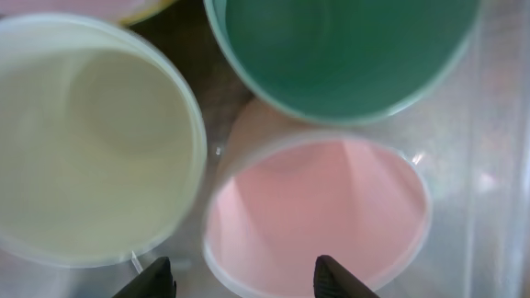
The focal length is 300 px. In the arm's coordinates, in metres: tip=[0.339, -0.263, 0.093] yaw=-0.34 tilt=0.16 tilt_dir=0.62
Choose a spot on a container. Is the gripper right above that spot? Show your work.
Container: at (77, 79)
Where the gripper would land: (231, 169)
Gap right in the picture ≈ -0.082 m
Gap up in the picture ≈ 0.056 m
Picture right, in the arm's axes = (cos(yaw), sin(yaw)) = (cos(-0.34), sin(-0.34)) = (0.943, -0.333)
Picture up, in the arm's axes = (-sin(yaw), cos(yaw)) = (0.333, 0.943)
Move = gap right · picture right + gap up · picture up = -0.082 · (0.943, -0.333) + 0.056 · (0.333, 0.943) = (-0.059, 0.080) m
Target = tip + move = (0.339, -0.263) + (-0.059, 0.080) = (0.280, -0.183) m
Distance to move = √((-0.059)² + 0.080²) = 0.099 m
Lined up (within 0.02 m)? 0.099 ≥ 0.02, so no
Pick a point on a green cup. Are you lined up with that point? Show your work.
Green cup: at (332, 40)
Where the gripper would land: (231, 169)
Gap right in the picture ≈ 0.056 m
Gap up in the picture ≈ 0.077 m
Picture right, in the arm's axes = (cos(yaw), sin(yaw)) = (cos(-0.34), sin(-0.34)) = (0.943, -0.333)
Picture up, in the arm's axes = (-sin(yaw), cos(yaw)) = (0.333, 0.943)
Move = gap right · picture right + gap up · picture up = 0.056 · (0.943, -0.333) + 0.077 · (0.333, 0.943) = (0.078, 0.054) m
Target = tip + move = (0.339, -0.263) + (0.078, 0.054) = (0.417, -0.209) m
Distance to move = √(0.078² + 0.054²) = 0.095 m
Lined up (within 0.02 m)? 0.095 ≥ 0.02, so no
